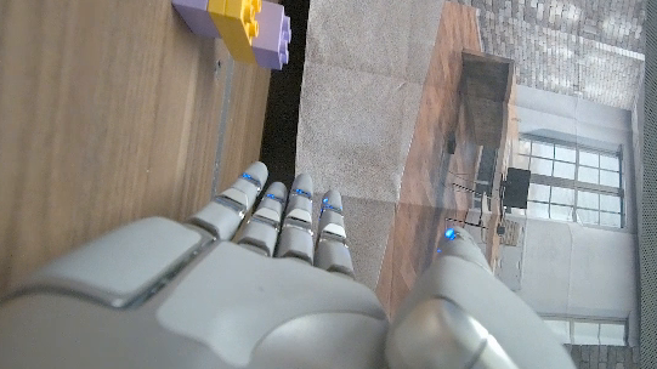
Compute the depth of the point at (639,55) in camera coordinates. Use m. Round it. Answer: 0.59
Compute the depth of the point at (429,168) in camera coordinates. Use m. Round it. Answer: 0.52
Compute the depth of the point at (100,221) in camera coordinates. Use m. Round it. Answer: 0.12
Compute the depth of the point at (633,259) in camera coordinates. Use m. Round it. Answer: 0.56
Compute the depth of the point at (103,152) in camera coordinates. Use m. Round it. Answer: 0.12
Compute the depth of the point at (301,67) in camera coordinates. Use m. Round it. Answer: 0.54
